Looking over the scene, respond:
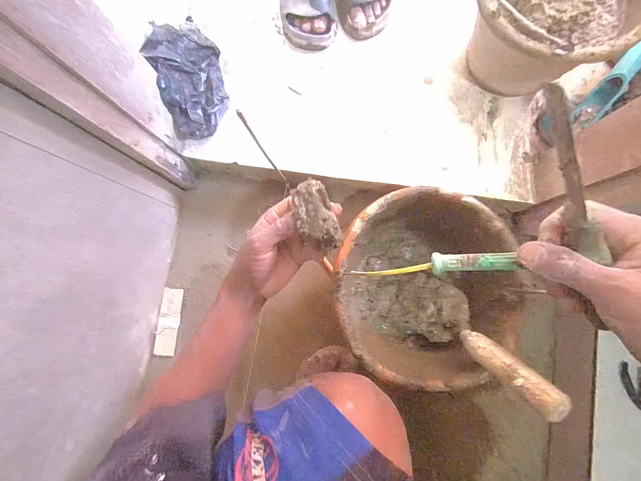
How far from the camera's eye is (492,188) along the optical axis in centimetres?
53.5

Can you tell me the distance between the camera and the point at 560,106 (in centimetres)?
52.9

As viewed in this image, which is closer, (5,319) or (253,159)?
(5,319)

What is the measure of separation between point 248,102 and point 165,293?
44.5cm

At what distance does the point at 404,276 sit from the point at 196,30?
2.064 feet

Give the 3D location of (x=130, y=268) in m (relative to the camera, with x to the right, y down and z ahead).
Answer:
(-0.350, 0.051, 0.529)

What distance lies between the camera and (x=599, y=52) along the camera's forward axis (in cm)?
39.3

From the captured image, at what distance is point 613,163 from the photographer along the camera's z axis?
14.98 inches

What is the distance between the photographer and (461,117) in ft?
1.835

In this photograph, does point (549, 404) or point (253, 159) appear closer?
point (549, 404)

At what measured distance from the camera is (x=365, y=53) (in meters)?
0.575

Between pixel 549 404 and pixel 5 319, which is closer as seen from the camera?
pixel 549 404

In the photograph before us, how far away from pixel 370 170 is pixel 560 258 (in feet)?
1.325

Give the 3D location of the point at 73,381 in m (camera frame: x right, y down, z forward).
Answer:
(-0.391, 0.223, 0.454)

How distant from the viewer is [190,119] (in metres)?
0.539

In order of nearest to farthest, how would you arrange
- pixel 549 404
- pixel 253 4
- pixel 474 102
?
pixel 549 404, pixel 474 102, pixel 253 4

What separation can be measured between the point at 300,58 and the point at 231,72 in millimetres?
144

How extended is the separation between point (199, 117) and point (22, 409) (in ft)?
1.684

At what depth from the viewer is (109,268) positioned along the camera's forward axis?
48.8 cm

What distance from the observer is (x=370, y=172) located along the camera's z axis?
559mm

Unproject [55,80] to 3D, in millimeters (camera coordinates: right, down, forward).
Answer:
(-304, -184, 330)

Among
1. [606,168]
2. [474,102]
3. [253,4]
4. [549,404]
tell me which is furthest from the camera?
[253,4]

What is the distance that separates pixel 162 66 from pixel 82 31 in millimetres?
130
